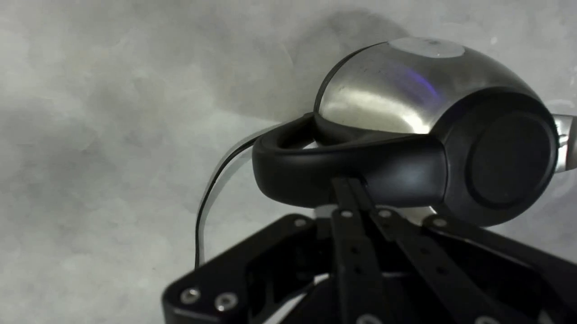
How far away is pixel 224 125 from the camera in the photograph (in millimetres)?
406

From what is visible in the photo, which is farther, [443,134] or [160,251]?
[160,251]

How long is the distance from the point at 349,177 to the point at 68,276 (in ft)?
1.561

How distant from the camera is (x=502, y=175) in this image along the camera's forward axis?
190 millimetres

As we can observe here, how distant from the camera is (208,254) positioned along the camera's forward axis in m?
0.462

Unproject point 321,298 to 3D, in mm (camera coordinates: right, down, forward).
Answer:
(8, 36, 87)

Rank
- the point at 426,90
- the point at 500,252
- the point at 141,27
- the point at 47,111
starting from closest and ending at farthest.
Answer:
the point at 500,252
the point at 426,90
the point at 141,27
the point at 47,111

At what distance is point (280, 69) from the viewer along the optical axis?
15.19 inches

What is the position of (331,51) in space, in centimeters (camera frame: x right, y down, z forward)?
(4.8, -12.9, 38.0)

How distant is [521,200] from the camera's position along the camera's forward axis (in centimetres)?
19.7

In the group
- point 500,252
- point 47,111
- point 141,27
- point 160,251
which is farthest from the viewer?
point 160,251

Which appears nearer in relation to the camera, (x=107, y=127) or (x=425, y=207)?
(x=425, y=207)

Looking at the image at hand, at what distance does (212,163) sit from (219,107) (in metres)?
0.072

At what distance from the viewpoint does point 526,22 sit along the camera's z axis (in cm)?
37.3

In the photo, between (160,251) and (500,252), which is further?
(160,251)

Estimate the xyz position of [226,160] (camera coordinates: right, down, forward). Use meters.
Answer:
(-0.080, -0.003, 0.416)

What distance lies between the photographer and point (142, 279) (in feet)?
1.551

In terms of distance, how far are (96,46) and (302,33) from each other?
235 mm

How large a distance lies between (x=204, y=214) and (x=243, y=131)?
12.7cm

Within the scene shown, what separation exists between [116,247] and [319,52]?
1.225 ft

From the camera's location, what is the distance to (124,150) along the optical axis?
41.4 centimetres

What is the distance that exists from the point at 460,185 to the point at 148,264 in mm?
426

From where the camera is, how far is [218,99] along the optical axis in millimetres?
396
